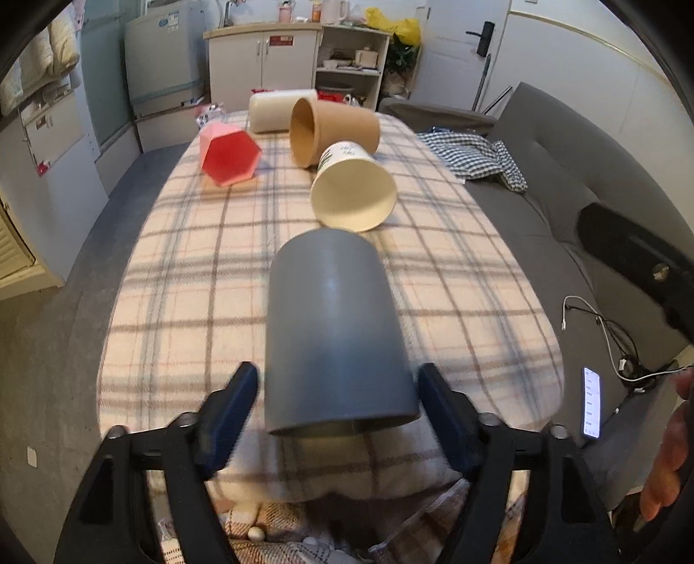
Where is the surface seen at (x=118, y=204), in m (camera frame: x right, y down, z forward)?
(-1.182, -0.499, 1.013)

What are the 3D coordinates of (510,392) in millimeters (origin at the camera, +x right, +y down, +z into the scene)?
(132, 73, 163)

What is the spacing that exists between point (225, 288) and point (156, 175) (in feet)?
5.086

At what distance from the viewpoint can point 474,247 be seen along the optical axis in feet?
0.824

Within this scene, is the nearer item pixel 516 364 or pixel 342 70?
pixel 516 364

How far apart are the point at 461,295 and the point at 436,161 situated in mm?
265

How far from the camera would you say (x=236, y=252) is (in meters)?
0.210

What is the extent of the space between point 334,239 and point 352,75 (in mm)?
2153

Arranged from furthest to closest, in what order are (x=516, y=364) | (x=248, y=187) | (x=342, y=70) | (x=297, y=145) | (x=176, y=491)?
1. (x=342, y=70)
2. (x=297, y=145)
3. (x=248, y=187)
4. (x=516, y=364)
5. (x=176, y=491)

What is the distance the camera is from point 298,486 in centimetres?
12.0

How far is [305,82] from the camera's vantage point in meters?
1.373

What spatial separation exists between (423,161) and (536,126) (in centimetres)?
86.1

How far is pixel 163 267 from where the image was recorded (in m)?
0.193

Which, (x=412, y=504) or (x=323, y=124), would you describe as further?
(x=323, y=124)

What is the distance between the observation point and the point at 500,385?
16.7 cm

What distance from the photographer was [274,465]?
0.126m

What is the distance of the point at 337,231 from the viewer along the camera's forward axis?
147mm
